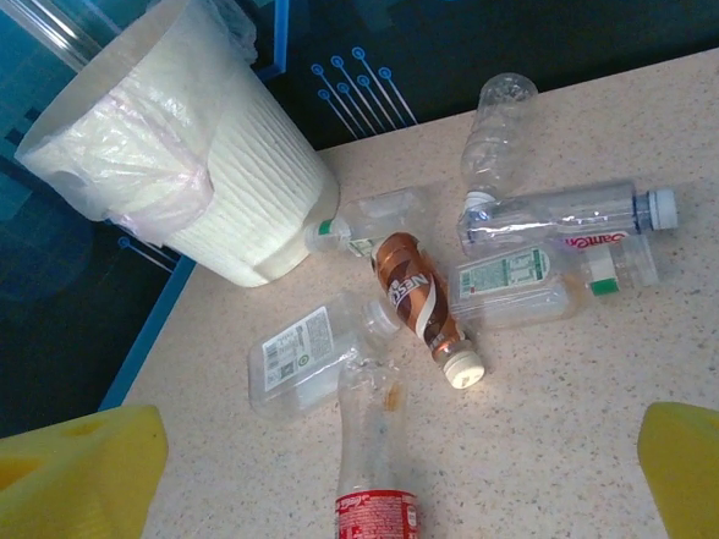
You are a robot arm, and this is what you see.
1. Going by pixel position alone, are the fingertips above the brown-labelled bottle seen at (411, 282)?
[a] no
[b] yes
a
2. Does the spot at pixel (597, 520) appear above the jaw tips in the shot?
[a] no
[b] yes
a
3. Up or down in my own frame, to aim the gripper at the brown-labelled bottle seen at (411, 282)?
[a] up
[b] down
b
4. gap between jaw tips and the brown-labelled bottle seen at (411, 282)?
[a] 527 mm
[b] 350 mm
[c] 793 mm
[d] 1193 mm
b
